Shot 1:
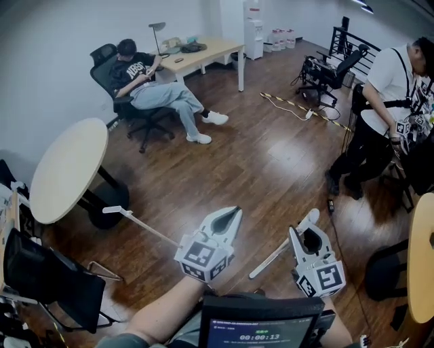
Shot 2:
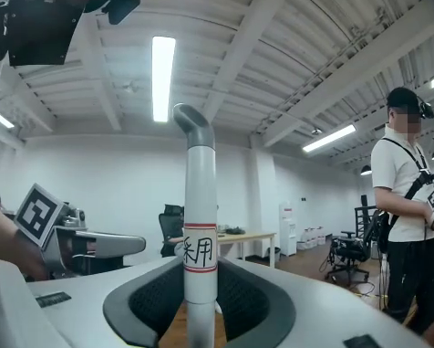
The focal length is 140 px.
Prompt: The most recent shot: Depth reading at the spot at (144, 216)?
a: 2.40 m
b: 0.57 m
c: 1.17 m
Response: a: 2.40 m

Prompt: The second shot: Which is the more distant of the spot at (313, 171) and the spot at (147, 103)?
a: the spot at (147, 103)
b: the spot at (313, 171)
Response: b: the spot at (313, 171)

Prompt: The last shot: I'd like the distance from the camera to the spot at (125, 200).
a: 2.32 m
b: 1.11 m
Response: a: 2.32 m

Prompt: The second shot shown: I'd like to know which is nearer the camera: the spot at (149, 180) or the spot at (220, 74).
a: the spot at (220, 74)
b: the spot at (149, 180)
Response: a: the spot at (220, 74)

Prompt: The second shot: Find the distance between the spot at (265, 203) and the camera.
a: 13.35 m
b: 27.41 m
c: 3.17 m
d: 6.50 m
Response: c: 3.17 m

